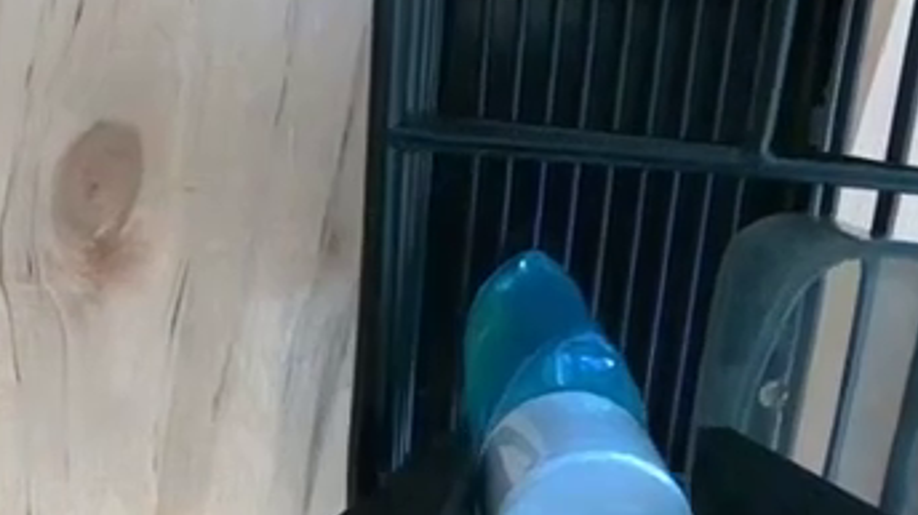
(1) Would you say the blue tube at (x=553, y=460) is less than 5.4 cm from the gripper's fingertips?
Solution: yep
